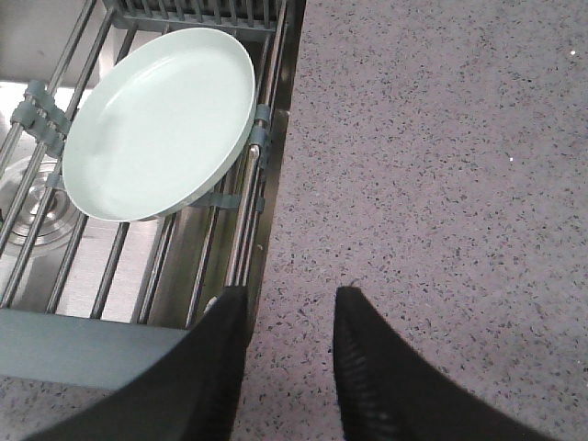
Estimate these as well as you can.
<question>Looking at this photo, would you say pixel <442, 168> is nearer to the camera than pixel <345, 289>? Write 1 for yes and 0 for no.</question>
<answer>0</answer>
<question>is pixel <119, 80> nearer to camera compared to pixel <386, 110>
Write 1 for yes and 0 for no.</question>
<answer>0</answer>
<question>Looking at this photo, what's the depth of pixel <11, 408>?</question>
<answer>roughly 0.270 m</answer>
<question>Say the depth of pixel <62, 175>.</question>
<answer>roughly 0.388 m</answer>
<question>What is the depth value of pixel <237, 277>?</question>
<answer>roughly 0.305 m</answer>
<question>Give an estimate of the distance between pixel <237, 277> and pixel <386, 110>.</question>
<answer>roughly 0.165 m</answer>
